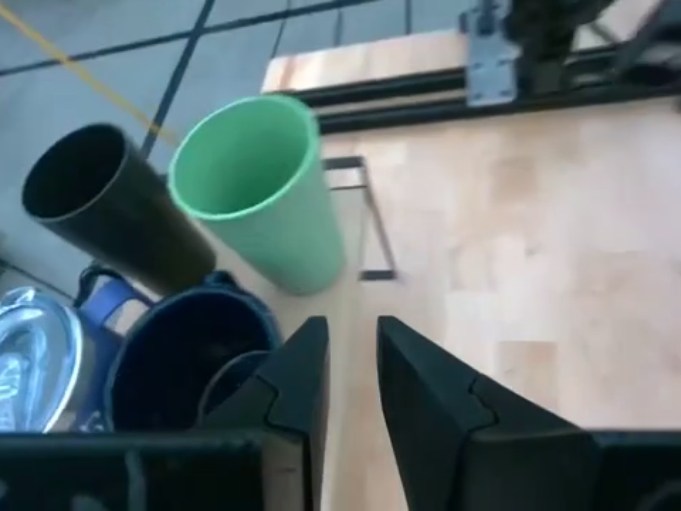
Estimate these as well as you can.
Would light from a torch held at the green cup have to travel left or right across the picture to reach the black tumbler?
=> left
If the black tumbler slid a bit rightward in the camera's view, would the room between it and the gripper become larger or smaller?
=> smaller
With a horizontal ruler's zero at the left edge of the photo, which has the smaller reading, the handle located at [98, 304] or the green cup?
=> the handle
Viewed in portrait after an anticlockwise quarter-turn, does the handle lie toward the bottom or top?
=> bottom
Moving your eyes upward from the bottom of the picture, which do you hit first: the handle or the black tumbler?
=> the handle
